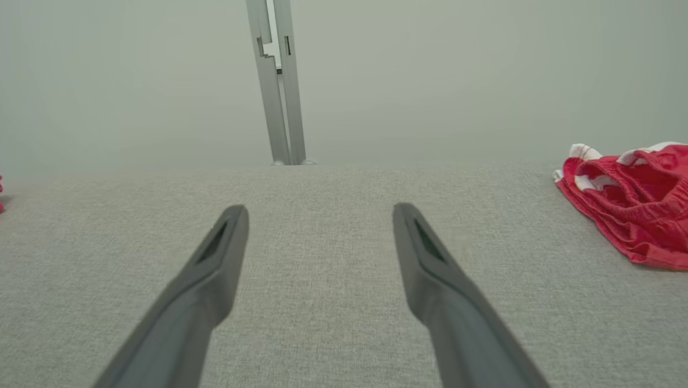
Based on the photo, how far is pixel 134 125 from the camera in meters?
0.783

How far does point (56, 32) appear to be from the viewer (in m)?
0.686

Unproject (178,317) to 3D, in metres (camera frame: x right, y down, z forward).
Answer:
(-0.032, 0.024, 0.068)

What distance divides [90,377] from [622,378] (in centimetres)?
32.2

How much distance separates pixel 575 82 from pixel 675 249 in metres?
0.519

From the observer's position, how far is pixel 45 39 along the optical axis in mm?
693

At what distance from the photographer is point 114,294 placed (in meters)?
0.277

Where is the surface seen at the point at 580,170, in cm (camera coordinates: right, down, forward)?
(23.1, -2.3, 37.7)

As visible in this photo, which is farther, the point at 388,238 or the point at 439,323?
the point at 388,238

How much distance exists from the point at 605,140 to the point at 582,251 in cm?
57.8

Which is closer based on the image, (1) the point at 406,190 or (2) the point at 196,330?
(2) the point at 196,330

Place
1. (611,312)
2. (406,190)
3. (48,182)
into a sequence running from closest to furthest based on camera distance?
(611,312) < (406,190) < (48,182)

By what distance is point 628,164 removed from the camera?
358 mm

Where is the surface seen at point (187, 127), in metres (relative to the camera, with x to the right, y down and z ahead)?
(-0.351, -0.150, 0.781)

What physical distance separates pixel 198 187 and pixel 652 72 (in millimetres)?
817

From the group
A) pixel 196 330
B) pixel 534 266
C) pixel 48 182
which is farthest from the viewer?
pixel 48 182

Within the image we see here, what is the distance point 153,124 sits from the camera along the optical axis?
2.558 ft

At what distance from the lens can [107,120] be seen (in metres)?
0.779

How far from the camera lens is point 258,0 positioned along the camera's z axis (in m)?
0.656

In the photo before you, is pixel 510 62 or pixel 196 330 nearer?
pixel 196 330

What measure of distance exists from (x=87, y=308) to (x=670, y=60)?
3.126 ft

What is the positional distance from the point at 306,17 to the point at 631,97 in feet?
2.066

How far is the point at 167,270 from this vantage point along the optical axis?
29.8cm
